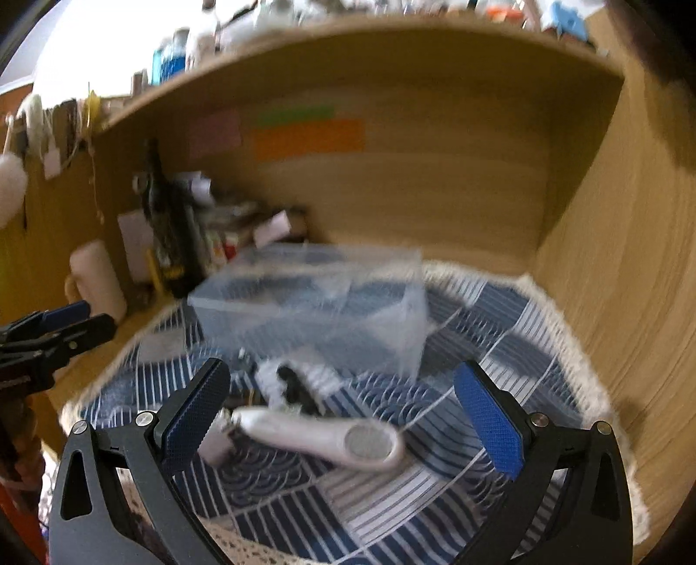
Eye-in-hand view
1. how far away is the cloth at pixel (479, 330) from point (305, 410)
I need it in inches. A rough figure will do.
9
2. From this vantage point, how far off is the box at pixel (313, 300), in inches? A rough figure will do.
15
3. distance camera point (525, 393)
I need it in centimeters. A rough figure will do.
21
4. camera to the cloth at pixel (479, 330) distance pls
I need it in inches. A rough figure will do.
12
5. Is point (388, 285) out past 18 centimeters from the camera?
yes
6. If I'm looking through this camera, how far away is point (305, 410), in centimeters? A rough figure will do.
23
